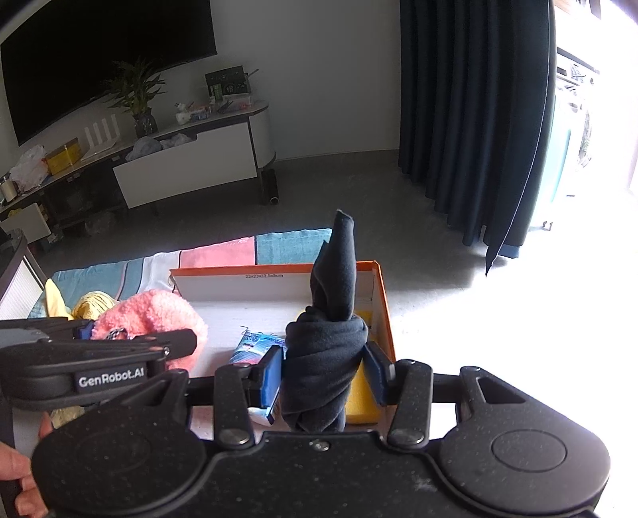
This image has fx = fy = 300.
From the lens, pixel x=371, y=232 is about 42.5 inches away.
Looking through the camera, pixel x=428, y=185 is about 46.0 inches away.
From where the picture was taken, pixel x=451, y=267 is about 35.7 inches away.
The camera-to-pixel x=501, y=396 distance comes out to 2.8 inches.
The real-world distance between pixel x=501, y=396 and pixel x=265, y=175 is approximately 56.7 inches.
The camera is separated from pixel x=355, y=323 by 5.3 inches.
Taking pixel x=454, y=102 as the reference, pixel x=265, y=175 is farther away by 22.1 inches.
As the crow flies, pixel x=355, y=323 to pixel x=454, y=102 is 40.0 inches.
